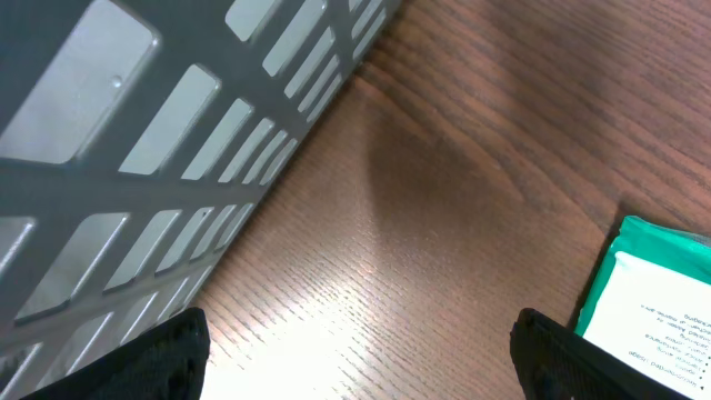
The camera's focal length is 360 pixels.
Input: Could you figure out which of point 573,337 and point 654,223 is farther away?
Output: point 654,223
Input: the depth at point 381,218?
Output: approx. 8 inches
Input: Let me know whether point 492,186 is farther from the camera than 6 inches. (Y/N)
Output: Y
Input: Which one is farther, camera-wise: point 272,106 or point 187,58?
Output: point 272,106
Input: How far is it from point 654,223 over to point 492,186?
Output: approx. 3 inches
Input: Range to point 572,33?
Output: approx. 8 inches
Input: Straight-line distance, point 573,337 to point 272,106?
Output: approx. 5 inches
